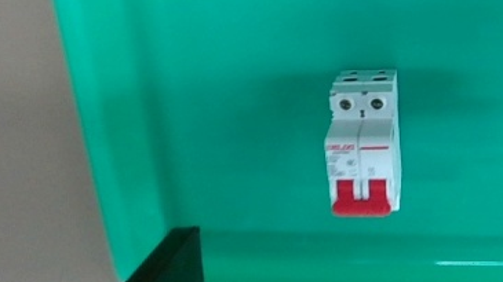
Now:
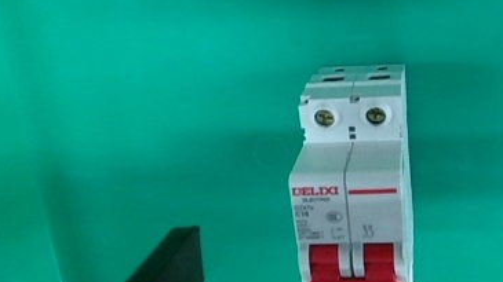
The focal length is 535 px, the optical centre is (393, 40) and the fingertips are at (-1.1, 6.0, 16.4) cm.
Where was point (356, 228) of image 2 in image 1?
[364, 170]
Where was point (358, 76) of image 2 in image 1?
[366, 77]
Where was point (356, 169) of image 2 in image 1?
[364, 135]
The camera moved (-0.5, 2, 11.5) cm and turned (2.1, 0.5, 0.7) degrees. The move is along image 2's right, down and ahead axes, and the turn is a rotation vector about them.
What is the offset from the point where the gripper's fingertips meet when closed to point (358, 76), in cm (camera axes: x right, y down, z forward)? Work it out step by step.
Match in image 1: (366, 77)
Lens distortion: small
Corrected for the turn = (366, 77) rotated by (-2.1, -0.5, -0.7) degrees = (362, 97)
Parallax in y = 97 − 76 = 21 px
Pixels from centre = 97 − 40 = 57 px
Depth = (focal length × move down − pixels from centre × move ahead) ÷ parallax = (535 × 2 − 57 × 11.5) ÷ 21 = (1070 − 655.5) ÷ 21 = 414.5 ÷ 21 = 19.7 cm
Right of the camera = (x − centre x) × depth ÷ focal length = (358 − 393) × 19.7 ÷ 535 = -1.3 cm
Down from the camera = (y − centre y) × depth ÷ focal length = (76 − 40) × 19.7 ÷ 535 = 1.3 cm
From the fingertips = (right, down, depth) − fingertips = (-1.3, 1.3, 19.7) − (-1.1, 6.0, 16.4) = (-0.2, -4.7, 3.3) cm
Would the fingertips close on that exact spot? no
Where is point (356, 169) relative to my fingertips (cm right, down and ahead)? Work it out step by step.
Match in image 1: (364, 135)
Lens distortion: small, but the point shifts too little to triangulate reliably
Estimated depth ≈ 17.0 cm
Right of the camera = (x − centre x) × depth ÷ focal length = (356 − 393) × 17.0 ÷ 535 = -1.2 cm
Down from the camera = (y − centre y) × depth ÷ focal length = (169 − 40) × 17.0 ÷ 535 = 4.1 cm
From the fingertips = (right, down, depth) − fingertips = (-1.2, 4.1, 17.0) − (-1.1, 6.0, 16.4) = (-0.1, -1.9, 0.6) cm
Would the fingertips close on that exact spot? maybe
